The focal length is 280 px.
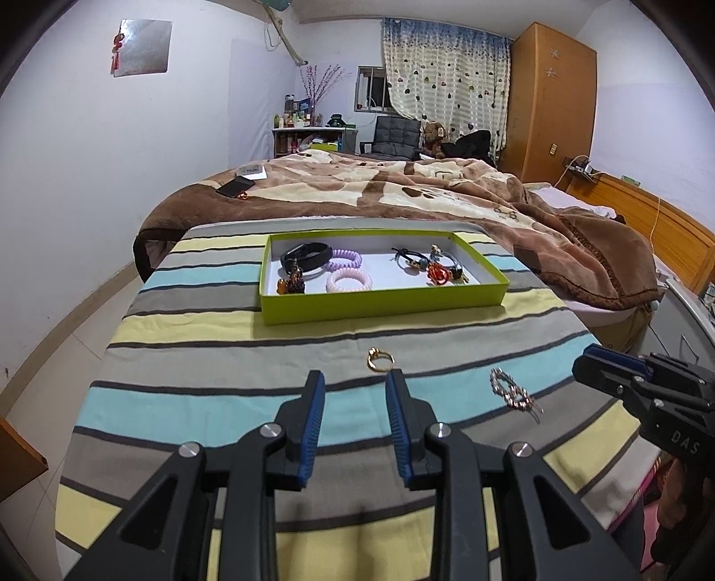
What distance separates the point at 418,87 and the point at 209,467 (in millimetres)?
2957

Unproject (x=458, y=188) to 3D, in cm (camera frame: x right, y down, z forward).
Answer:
(46.5, -52.4, 108.1)

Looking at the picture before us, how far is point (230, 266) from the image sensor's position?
1.107 ft

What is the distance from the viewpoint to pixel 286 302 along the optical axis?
241 millimetres

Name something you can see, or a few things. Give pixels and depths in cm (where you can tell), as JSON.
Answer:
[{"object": "green tray", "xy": [384, 302], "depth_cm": 26.3}, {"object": "striped cloth", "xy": [179, 353], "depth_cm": 21.0}, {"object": "black band", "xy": [309, 255]}, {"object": "rhinestone hair clip", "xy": [514, 393], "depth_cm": 20.1}, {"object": "gold ring", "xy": [380, 360]}]

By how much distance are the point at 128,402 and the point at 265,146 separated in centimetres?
262.2

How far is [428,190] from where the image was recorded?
1021 millimetres

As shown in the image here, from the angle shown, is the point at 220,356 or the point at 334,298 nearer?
the point at 220,356

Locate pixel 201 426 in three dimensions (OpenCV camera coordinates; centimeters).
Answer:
(-10.8, 8.5, 16.1)

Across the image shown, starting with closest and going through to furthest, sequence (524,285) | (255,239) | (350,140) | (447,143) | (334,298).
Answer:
(334,298) → (524,285) → (255,239) → (447,143) → (350,140)

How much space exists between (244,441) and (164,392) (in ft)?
0.53

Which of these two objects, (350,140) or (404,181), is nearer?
(404,181)

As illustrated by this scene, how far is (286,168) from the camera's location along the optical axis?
1.06m

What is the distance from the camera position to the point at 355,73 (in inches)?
80.56

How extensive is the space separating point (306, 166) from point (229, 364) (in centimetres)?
114.9

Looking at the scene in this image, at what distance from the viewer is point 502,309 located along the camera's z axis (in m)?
0.30

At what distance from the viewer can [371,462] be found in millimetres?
154

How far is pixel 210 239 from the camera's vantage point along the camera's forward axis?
402mm
